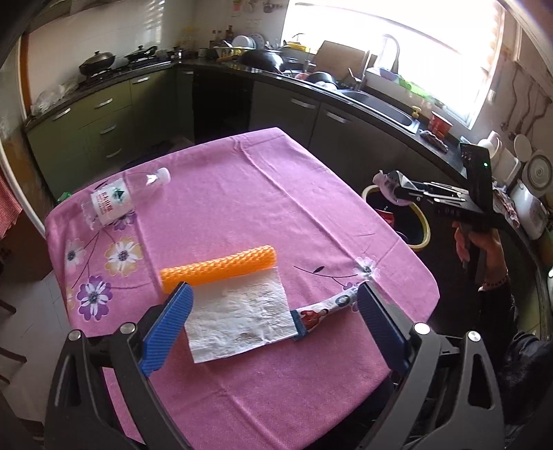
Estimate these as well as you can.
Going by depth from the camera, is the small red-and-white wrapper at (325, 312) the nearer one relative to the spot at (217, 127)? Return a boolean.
true

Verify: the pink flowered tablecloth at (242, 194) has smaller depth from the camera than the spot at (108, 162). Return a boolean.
true

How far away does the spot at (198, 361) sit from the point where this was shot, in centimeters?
Its depth is about 18.1 centimeters.

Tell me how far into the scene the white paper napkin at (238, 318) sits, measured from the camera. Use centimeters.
22.2 centimeters.

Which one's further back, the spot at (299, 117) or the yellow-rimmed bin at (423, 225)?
I'd go with the spot at (299, 117).

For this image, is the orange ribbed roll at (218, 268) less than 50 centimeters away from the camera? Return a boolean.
true

